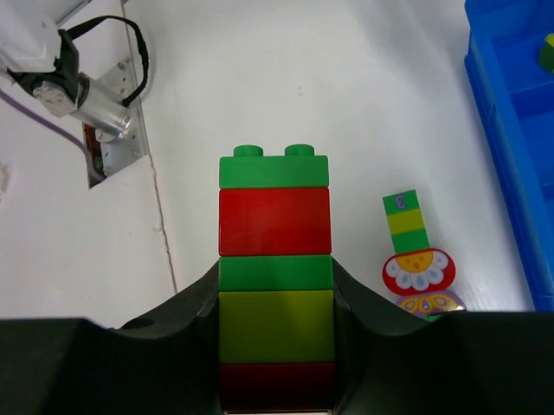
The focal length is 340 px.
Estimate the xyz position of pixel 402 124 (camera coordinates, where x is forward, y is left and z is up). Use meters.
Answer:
(0.370, -0.131, 0.096)

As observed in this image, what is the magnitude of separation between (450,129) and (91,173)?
1.744 feet

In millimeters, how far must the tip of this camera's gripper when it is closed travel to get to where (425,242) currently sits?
209

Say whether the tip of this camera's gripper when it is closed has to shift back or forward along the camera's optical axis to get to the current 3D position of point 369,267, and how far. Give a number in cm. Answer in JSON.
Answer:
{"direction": "forward", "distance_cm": 20.4}

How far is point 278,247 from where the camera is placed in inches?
3.68

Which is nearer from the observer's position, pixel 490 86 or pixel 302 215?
pixel 302 215

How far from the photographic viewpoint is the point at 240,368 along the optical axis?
0.089 metres

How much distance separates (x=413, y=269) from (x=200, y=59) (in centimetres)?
43.2

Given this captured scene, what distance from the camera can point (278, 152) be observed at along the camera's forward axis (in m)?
0.427

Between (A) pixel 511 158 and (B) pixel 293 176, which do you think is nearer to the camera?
(B) pixel 293 176

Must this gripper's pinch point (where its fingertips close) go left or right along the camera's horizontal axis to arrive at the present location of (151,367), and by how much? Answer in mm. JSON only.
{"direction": "left", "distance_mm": 16}

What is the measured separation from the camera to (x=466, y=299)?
31.2 cm

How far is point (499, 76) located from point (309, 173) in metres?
0.247

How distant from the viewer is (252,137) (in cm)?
44.9

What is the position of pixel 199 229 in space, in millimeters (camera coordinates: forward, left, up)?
(451, 111, -24)

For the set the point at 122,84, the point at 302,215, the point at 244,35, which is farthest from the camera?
the point at 122,84

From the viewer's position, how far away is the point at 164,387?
0.185ft

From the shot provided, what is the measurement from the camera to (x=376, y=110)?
1.266ft

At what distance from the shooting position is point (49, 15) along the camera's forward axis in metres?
0.726

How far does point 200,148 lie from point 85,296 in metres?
0.283

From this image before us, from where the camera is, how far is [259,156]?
0.100 metres

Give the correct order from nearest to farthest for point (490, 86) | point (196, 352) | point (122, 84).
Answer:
point (196, 352) < point (490, 86) < point (122, 84)

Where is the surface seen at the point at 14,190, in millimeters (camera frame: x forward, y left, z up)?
(643, 514, 40)

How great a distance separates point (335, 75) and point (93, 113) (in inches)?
14.18

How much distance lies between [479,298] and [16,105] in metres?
0.888

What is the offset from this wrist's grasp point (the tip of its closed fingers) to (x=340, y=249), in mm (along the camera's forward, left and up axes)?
(221, -65, -19)

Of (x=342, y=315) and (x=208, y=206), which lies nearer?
(x=342, y=315)
